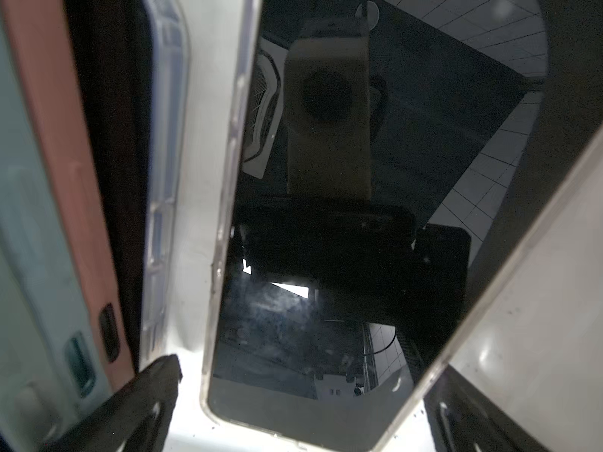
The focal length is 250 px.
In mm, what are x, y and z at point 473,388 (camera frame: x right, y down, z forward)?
(52, 46, 77)

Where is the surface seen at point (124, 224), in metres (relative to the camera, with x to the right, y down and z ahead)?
(-0.051, 0.000, 0.073)

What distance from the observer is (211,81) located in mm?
63

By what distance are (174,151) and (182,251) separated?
3.0 centimetres

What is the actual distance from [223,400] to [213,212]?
0.08 m

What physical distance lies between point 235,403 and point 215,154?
0.10 meters

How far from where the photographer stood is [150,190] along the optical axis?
70mm

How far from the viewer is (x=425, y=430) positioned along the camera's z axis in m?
0.11

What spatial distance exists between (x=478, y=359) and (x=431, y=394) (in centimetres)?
2.1

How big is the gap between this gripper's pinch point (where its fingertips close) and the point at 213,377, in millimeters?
39

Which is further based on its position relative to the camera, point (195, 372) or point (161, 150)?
point (195, 372)

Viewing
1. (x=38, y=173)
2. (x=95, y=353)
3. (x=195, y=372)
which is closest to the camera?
(x=38, y=173)

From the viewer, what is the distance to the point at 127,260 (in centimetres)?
7.7

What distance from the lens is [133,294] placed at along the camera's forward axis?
8.2cm

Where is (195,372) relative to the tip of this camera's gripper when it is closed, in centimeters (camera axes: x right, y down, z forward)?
(-4.4, 0.6, 0.9)

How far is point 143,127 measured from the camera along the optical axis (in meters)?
0.07

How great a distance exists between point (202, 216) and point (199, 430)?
10.4cm

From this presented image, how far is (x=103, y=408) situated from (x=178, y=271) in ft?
0.12

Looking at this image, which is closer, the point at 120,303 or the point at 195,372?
the point at 120,303

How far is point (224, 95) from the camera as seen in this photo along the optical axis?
0.06 meters

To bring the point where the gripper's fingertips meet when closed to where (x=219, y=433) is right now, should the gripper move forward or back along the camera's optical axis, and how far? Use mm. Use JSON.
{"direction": "forward", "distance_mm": 25}

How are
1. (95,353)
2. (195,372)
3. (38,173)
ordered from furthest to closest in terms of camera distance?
(195,372) → (95,353) → (38,173)

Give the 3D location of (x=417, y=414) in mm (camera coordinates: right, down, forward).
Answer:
(49, 74, 107)

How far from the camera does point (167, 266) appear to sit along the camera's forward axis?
0.277ft

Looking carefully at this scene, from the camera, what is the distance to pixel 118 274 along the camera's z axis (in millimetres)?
77

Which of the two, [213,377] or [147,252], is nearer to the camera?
[147,252]

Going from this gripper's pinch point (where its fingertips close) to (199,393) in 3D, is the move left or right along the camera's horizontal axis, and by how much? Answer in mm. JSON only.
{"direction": "left", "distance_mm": 44}
